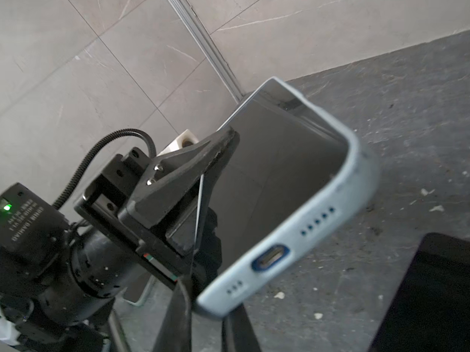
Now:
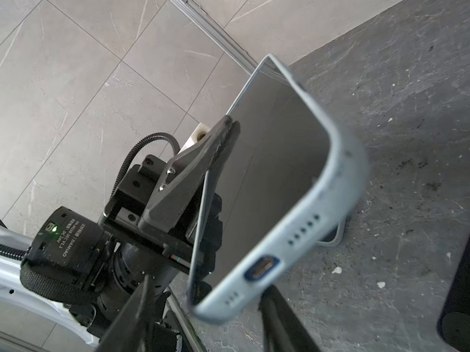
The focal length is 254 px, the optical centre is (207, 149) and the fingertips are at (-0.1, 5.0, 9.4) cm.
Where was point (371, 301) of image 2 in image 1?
[307, 331]
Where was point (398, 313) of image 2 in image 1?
[330, 346]
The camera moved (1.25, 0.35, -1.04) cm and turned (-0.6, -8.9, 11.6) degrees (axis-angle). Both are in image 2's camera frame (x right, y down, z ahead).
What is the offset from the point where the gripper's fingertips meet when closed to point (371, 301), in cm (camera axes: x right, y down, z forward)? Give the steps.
In image 1: (307, 331)
Lens distortion: small, but non-square pixels can throw off triangulation
Estimated depth ~ 26.0 cm
Right of the camera ~ 16.9 cm
Down from the camera ~ 14.6 cm
From the fingertips = (right, down, depth) - fingertips = (16.9, 14.6, 26.0) - (-0.1, 5.0, 9.4) = (17.0, 9.6, 16.6) cm
Is that point where the fingertips would close? no
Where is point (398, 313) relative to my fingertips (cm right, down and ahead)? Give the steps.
In image 1: (330, 346)
Lens distortion: small, but non-square pixels can throw off triangulation
Estimated depth ~ 23.8 cm
Right of the camera ~ 18.0 cm
Down from the camera ~ 14.4 cm
From the fingertips = (right, down, depth) - fingertips = (18.0, 14.4, 23.8) - (-0.1, 5.0, 9.4) = (18.1, 9.4, 14.4) cm
Is that point where the fingertips would close? no
